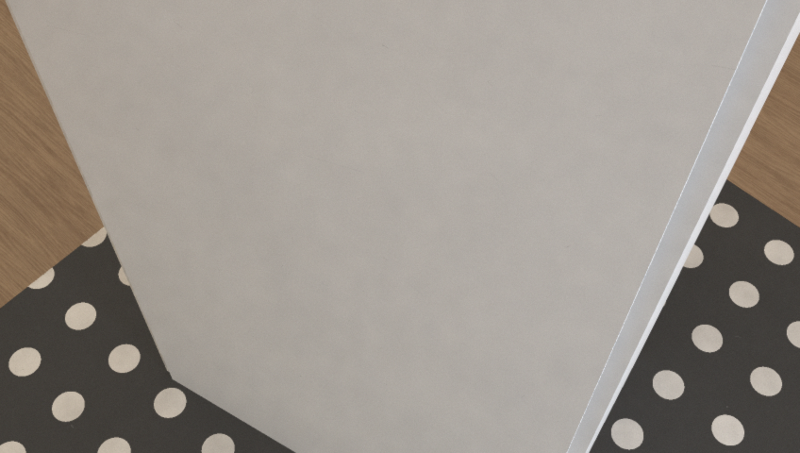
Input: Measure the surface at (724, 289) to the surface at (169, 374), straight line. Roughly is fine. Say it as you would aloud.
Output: four hundred fifty-two millimetres
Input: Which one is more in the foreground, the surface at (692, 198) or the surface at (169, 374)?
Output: the surface at (692, 198)
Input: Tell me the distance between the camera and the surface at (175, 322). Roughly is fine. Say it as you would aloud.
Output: six hundred seventy-one millimetres
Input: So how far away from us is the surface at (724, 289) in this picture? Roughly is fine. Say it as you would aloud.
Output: eight hundred thirty-seven millimetres
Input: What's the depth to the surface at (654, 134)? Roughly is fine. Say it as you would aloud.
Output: two hundred eighty-nine millimetres
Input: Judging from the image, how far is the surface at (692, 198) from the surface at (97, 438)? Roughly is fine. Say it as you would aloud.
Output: five hundred seventy-eight millimetres
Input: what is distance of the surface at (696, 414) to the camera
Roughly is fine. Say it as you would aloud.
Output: seven hundred seventy-nine millimetres
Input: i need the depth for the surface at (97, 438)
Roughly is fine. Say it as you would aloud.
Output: seven hundred sixty-three millimetres
